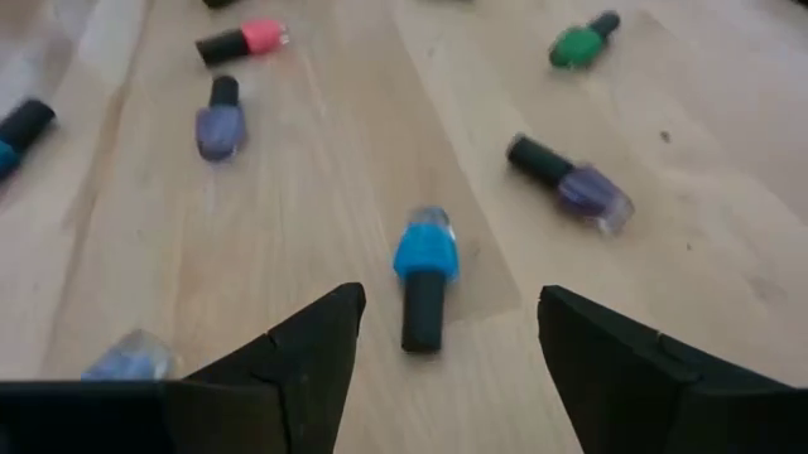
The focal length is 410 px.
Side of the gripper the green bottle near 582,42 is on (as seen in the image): right
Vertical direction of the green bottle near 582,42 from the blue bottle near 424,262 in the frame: up
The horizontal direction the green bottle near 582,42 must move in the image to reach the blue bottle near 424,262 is left.
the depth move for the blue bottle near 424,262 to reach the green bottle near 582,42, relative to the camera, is farther
